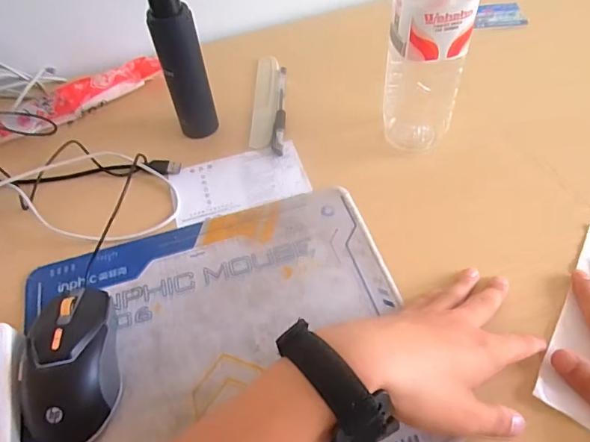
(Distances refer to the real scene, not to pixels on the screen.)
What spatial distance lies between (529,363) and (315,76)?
0.382 metres

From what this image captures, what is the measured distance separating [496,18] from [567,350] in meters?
0.474

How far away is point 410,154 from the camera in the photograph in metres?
0.493

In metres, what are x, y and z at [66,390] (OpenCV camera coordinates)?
(-0.157, 0.117, 0.329)

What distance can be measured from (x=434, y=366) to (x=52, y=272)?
1.088ft

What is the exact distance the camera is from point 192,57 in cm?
45.9

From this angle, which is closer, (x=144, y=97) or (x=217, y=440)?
(x=217, y=440)

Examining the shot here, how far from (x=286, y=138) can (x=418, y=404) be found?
323 millimetres

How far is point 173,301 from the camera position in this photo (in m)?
0.396

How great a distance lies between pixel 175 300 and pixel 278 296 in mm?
86

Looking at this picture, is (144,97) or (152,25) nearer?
(152,25)

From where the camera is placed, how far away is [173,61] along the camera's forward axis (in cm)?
45.5

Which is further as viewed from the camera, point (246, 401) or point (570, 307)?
point (570, 307)

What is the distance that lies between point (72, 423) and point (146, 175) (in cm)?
24.5

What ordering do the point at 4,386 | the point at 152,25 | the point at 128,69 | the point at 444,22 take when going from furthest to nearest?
1. the point at 128,69
2. the point at 152,25
3. the point at 444,22
4. the point at 4,386

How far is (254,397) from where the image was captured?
24.7cm

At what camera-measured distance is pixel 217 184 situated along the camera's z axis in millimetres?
478

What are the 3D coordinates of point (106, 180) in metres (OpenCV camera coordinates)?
(-0.193, -0.042, 0.490)

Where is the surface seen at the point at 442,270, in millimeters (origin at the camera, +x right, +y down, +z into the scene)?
(128, 43, 416)

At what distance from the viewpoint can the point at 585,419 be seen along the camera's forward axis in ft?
1.022

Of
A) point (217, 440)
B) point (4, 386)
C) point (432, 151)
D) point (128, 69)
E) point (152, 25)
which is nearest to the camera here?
point (217, 440)

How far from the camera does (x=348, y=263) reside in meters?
0.404

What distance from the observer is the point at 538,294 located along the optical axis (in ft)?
1.254
